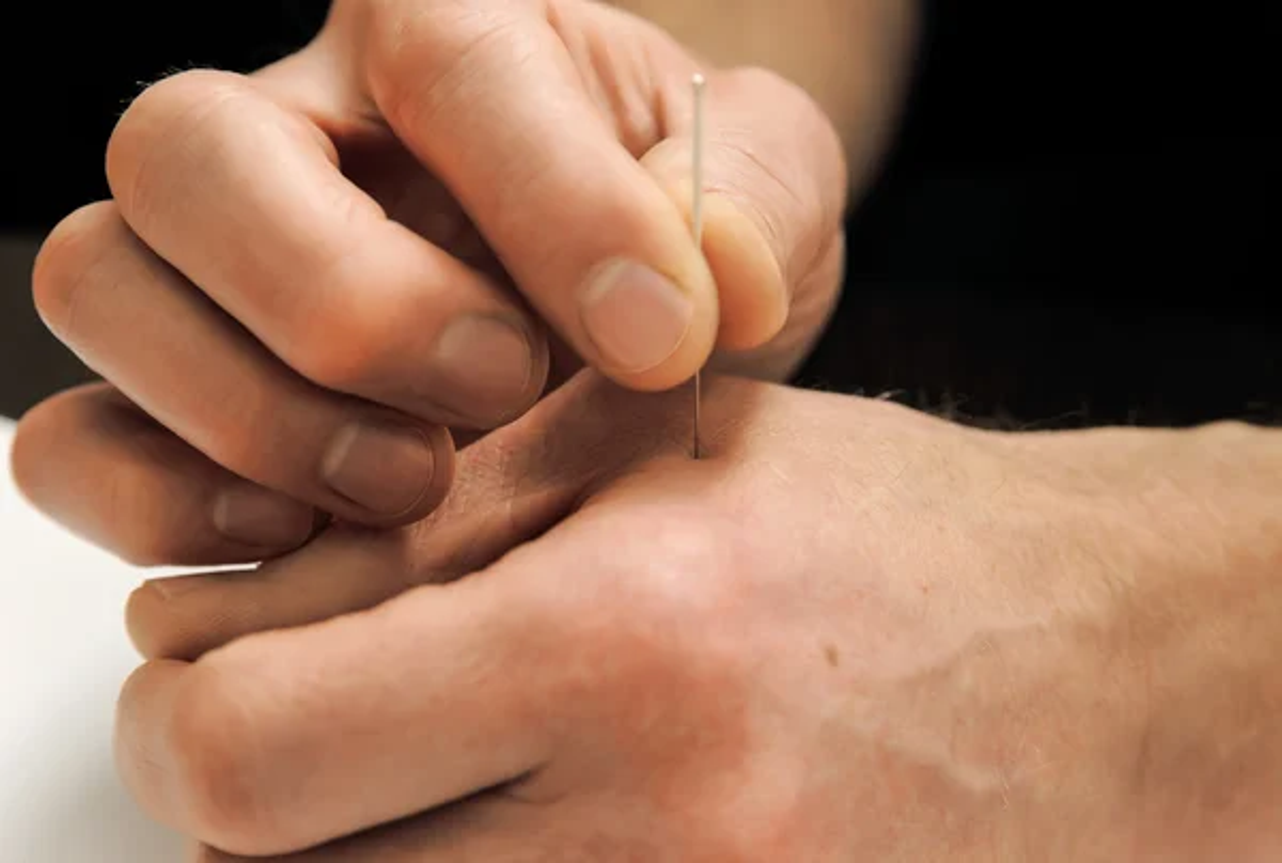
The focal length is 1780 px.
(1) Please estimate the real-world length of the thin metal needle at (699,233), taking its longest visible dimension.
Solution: Probably 4.5 cm.
